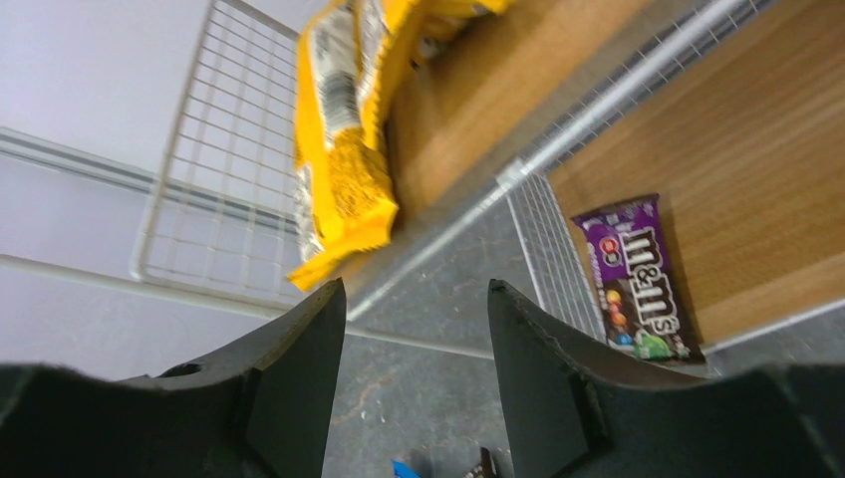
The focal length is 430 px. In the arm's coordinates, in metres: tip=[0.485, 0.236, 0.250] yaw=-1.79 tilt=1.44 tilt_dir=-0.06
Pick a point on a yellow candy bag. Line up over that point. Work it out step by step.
Yellow candy bag: pixel (347, 208)
Going straight down, the gripper lands at: (690, 368)
Error right in the picture ~ 0.000 m
Error up in the picture ~ 0.022 m
Picture right, in the arm's axes = (cos(yaw), sin(yaw)) = (cos(-1.79), sin(-1.79)) = (-0.217, -0.976)
Picture up, in the arm's axes = (-sin(yaw), cos(yaw)) = (0.976, -0.217)
Move = error right * picture right + error up * picture up = 0.000 * (-0.217, -0.976) + 0.022 * (0.976, -0.217) = (0.021, -0.005) m
Goal = tip + move = (0.485, 0.236) + (0.021, -0.005) = (0.506, 0.231) m
Distance to move = sqrt(0.021**2 + (-0.005)**2) = 0.022 m
Lined up before the move (within 0.02 m)? 0.022 >= 0.02, so no
